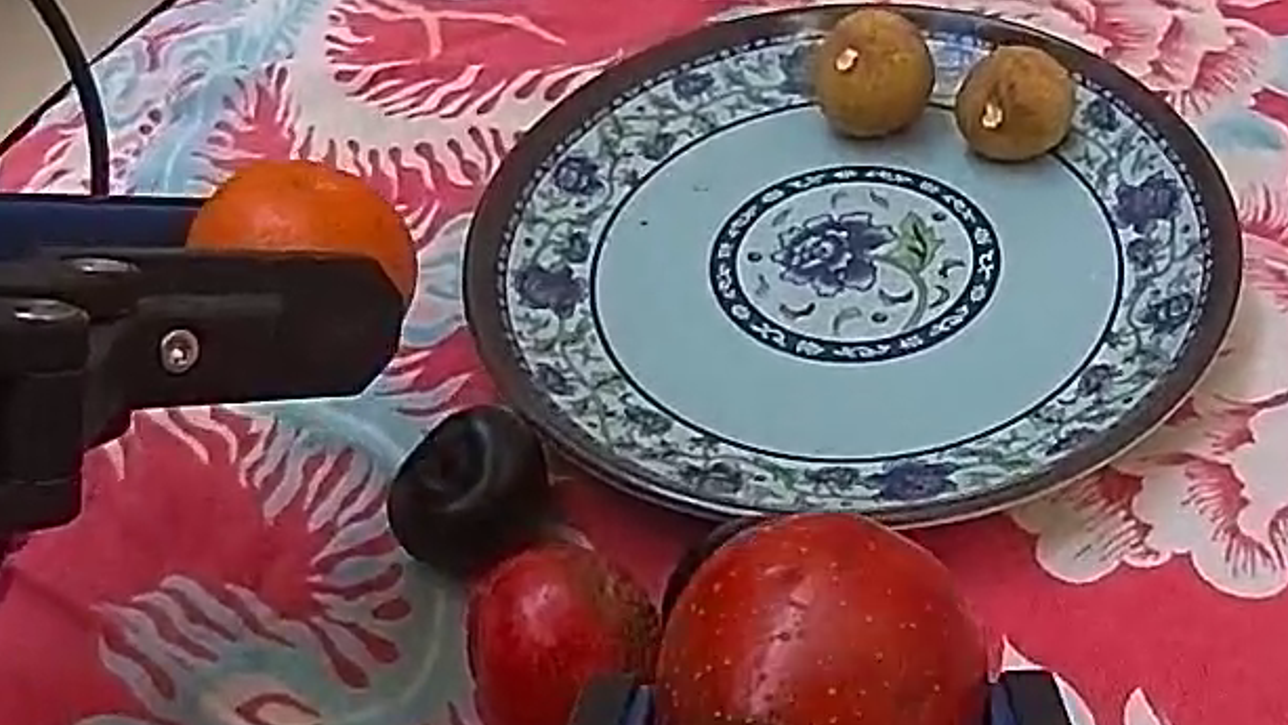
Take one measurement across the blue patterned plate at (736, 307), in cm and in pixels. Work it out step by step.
Physical size ≈ 14.7 cm
Edges: (467, 267), (1238, 267)
Apparent size = 1238 − 467 = 771 px
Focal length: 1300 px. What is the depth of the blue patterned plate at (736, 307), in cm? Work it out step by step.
Distance = focal length × physical size ÷ apparent size = 1300 × 14.7 ÷ 771 = 24.8 cm
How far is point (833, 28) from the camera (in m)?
0.27
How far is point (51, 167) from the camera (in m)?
0.30
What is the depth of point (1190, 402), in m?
0.23
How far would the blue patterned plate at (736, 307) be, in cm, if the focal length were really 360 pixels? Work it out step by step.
Distance = focal length × physical size ÷ apparent size = 360 × 14.7 ÷ 771 = 6.9 cm
